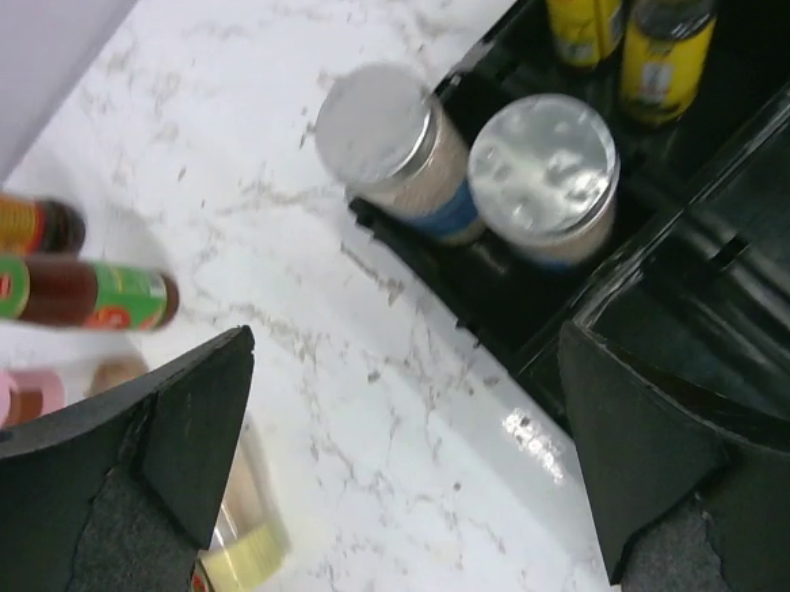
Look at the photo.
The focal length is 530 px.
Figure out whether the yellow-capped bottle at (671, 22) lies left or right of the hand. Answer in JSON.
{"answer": "right"}
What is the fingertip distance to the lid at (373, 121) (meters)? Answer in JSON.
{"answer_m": 0.125}
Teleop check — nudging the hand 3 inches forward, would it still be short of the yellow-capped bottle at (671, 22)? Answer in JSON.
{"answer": true}
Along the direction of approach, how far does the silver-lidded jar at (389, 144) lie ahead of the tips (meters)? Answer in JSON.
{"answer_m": 0.112}
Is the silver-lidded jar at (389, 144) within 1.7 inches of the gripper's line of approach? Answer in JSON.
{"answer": true}
